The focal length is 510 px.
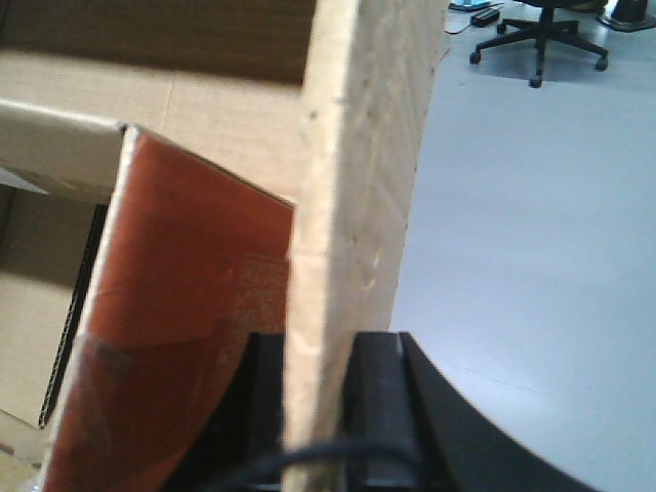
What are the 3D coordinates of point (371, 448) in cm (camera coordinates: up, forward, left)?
(-3.5, 8.1, -0.7)

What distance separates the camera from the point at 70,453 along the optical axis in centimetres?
13.1

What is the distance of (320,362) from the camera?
0.087m

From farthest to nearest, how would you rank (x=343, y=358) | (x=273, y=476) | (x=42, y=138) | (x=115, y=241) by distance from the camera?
(x=42, y=138) → (x=115, y=241) → (x=343, y=358) → (x=273, y=476)

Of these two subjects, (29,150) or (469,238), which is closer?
(29,150)

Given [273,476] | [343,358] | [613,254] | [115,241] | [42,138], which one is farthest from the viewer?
[613,254]

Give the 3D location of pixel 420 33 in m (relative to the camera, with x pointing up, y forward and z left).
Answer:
(0.068, 0.176, -0.032)

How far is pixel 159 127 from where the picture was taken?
1.013ft

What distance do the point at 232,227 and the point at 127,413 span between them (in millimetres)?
69

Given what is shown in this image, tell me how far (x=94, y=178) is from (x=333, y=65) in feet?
0.459

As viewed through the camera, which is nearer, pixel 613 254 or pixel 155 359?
pixel 155 359

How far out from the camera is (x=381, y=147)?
135mm

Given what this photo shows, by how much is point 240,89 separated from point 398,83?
17.0cm

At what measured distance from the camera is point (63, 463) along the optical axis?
129 mm

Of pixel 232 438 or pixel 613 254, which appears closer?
pixel 232 438

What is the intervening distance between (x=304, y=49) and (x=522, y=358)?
986 millimetres

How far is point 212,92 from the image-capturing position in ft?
0.986

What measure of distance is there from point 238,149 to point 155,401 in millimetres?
166

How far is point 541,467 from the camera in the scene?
0.067 meters

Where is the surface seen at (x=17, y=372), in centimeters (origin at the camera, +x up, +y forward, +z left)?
(-8.8, 31.5, 19.0)

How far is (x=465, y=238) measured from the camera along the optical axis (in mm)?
1112

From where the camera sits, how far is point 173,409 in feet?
0.571

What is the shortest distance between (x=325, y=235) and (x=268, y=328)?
139 mm
